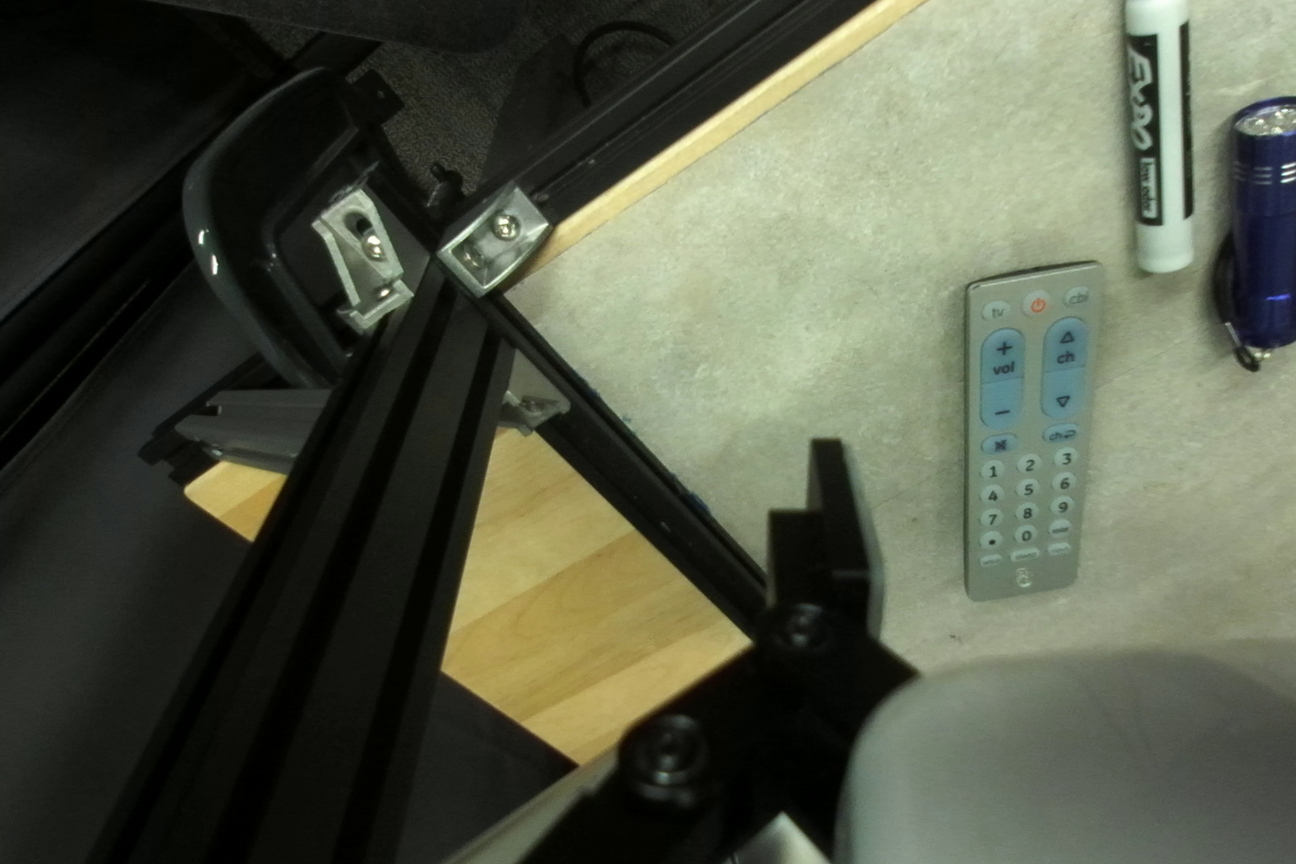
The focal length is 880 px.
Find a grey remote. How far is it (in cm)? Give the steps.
Pixel: (1032, 432)
Edge pixels: (965, 430), (1088, 431)
Size in the image = sqrt((1088 - 965)^2 + (431 - 430)^2) = 123 px
True size ≈ 4.8 cm
Depth = focal length * true size / size in the image = 880 * 4.8 / 123 = 34.3 cm
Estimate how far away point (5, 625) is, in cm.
53.9
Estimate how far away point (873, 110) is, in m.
0.280
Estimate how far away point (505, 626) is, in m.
0.406
